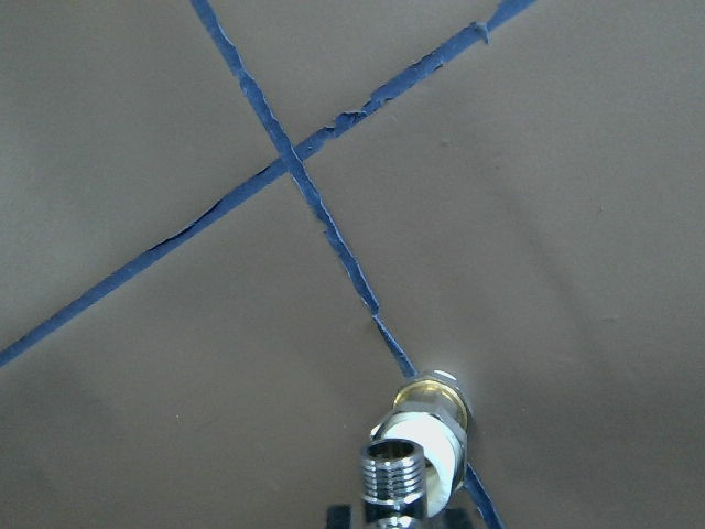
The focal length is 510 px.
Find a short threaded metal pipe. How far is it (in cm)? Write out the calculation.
Position in the image: (392, 463)
Endpoints: (363, 483), (425, 482)
Size in the image = √((425 − 363)² + (483 − 482)²) = 62 px
Physical size ≈ 2.1 cm
Distance from the camera = focal length × physical size ÷ size in the image = 510 × 2.1 ÷ 62 = 17.3 cm
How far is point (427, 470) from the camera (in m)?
0.20
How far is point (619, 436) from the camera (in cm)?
26.4
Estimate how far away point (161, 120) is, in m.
0.33
